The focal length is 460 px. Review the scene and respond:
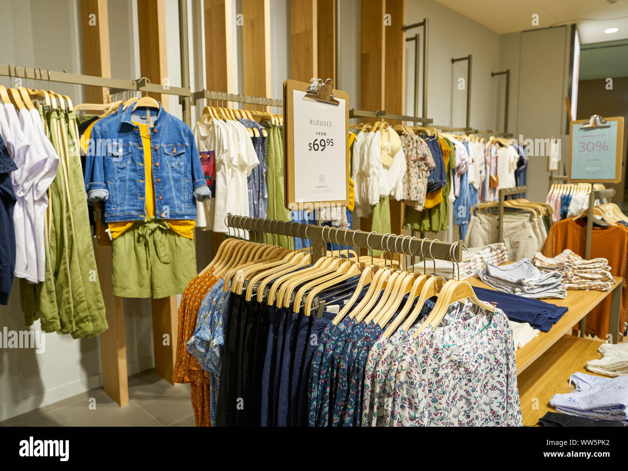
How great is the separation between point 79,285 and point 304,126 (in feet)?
5.31

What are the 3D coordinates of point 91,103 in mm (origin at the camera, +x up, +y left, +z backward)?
(842, 1419, -2914)

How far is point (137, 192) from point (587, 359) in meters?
2.56

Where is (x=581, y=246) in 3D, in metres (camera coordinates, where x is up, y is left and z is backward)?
(-0.07, -1.83, -3.11)

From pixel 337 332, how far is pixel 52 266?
72.1 inches

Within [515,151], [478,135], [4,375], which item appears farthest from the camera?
[478,135]

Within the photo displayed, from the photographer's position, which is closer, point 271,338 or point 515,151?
point 271,338

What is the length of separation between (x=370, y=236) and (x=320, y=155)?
0.39 m

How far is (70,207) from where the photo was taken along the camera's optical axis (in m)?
2.38

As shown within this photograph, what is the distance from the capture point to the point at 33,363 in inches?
118

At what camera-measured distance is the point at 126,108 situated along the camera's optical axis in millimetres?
2669

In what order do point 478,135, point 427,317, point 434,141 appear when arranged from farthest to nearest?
point 478,135 > point 434,141 > point 427,317

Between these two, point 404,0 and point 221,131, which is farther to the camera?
point 404,0

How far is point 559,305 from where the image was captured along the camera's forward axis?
2.24 metres

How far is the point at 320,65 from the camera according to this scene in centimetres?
434

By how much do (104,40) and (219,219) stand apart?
1.28 metres

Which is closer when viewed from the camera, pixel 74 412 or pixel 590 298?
pixel 590 298

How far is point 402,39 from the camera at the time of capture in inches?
195

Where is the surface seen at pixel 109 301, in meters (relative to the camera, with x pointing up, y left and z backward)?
(-0.43, 1.34, -2.99)

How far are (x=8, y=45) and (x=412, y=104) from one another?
4.46 meters

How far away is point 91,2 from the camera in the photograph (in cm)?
281

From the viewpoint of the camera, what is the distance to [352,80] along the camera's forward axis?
194 inches

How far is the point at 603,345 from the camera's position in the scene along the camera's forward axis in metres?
2.32
